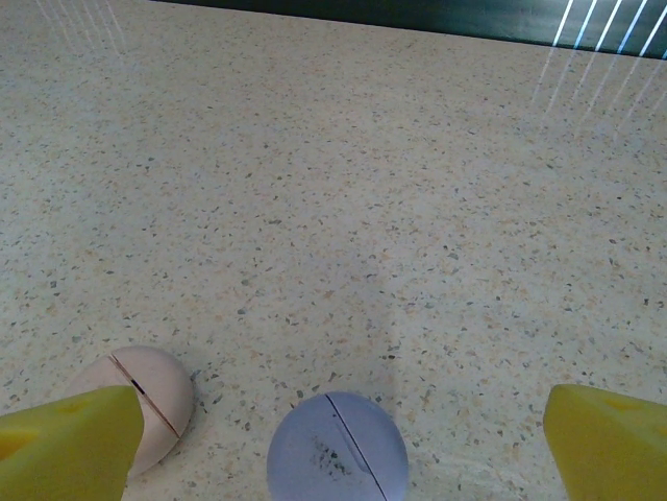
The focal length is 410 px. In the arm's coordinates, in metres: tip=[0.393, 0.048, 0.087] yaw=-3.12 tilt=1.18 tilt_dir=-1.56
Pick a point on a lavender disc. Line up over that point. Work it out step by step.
Lavender disc: pixel (336, 455)
Where the gripper would land: (339, 469)
Error right in the image ≈ -0.001 m
Error up in the image ≈ 0.004 m
Image right, in the arm's axes = (cos(yaw), sin(yaw)) = (cos(-3.12), sin(-3.12)) = (-1.000, -0.022)
Image up, in the arm's axes = (-sin(yaw), cos(yaw)) = (0.022, -1.000)
Move = error right · image right + error up · image up = -0.001 · (-1.000, -0.022) + 0.004 · (0.022, -1.000) = (0.001, -0.004) m
New position = tip + move = (0.393, 0.048) + (0.001, -0.004) = (0.394, 0.044) m
Distance to move = √(0.001² + (-0.004)²) = 0.004 m
Lined up already (within 0.02 m)? 0.004 < 0.02, so yes
